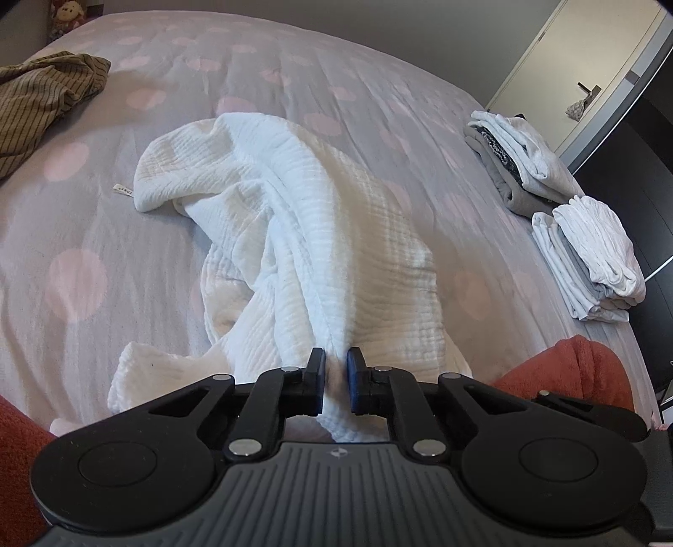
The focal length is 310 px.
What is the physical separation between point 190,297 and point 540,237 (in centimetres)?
59.5

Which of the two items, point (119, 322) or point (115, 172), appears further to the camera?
point (115, 172)

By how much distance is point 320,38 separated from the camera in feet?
2.72

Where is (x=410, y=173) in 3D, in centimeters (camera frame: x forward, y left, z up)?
(46.4, -11.3, 16.7)

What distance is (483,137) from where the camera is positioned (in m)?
0.61

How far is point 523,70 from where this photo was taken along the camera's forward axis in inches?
63.39

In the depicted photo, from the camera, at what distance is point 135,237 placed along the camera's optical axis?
8.96 inches

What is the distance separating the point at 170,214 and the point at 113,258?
2.74 inches

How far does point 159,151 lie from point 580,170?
209.6cm

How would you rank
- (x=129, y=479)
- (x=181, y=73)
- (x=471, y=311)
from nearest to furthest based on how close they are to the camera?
(x=129, y=479) → (x=471, y=311) → (x=181, y=73)

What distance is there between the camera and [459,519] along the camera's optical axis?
38 mm

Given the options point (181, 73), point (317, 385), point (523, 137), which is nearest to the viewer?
point (317, 385)

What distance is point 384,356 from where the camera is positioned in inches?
5.88

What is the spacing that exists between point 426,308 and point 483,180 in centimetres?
53.3

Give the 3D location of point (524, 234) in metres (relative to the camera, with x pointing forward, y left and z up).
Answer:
(0.529, -0.364, 0.086)

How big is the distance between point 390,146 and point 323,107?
0.13 m

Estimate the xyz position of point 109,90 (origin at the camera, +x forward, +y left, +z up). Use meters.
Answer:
(0.318, 0.358, 0.294)

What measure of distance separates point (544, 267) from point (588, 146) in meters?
1.56

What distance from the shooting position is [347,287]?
0.14m

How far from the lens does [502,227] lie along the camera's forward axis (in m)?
0.50

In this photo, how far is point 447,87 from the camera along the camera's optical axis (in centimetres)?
105.7

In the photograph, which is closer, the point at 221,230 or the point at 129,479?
the point at 129,479
